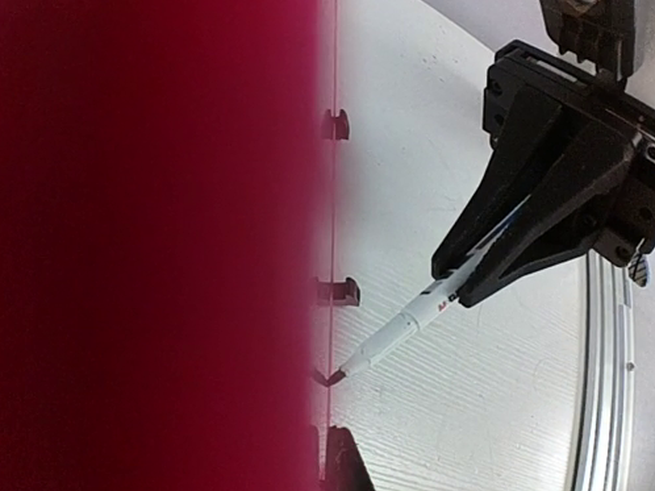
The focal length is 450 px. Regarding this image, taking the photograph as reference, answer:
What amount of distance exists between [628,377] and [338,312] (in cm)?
38.6

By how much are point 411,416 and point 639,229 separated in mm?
224

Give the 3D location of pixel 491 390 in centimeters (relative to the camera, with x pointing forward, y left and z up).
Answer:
(36.6, -14.4, -12.9)

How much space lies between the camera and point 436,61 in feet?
1.767

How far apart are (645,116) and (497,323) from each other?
0.290 meters

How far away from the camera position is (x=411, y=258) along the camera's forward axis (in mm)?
385

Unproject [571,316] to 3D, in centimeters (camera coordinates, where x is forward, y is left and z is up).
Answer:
(45.5, -27.7, -8.4)

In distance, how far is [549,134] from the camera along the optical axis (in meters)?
0.152

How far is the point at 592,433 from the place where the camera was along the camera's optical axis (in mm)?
390

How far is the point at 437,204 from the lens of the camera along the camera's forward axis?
42.5cm

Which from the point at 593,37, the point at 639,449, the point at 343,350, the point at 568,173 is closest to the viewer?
the point at 593,37

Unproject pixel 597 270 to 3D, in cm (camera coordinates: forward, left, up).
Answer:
(50.4, -34.6, -3.7)

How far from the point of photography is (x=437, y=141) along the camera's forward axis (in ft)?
1.534

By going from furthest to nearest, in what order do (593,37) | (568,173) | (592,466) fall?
1. (592,466)
2. (568,173)
3. (593,37)

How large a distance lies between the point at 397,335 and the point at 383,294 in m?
0.213

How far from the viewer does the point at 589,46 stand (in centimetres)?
11.5

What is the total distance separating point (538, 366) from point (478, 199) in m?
0.323

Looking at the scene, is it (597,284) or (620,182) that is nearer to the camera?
(620,182)

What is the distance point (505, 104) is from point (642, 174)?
0.218 ft

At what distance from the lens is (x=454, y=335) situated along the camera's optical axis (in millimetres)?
372

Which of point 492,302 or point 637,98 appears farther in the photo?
point 492,302

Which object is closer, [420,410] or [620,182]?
[620,182]

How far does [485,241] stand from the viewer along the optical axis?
0.514 ft
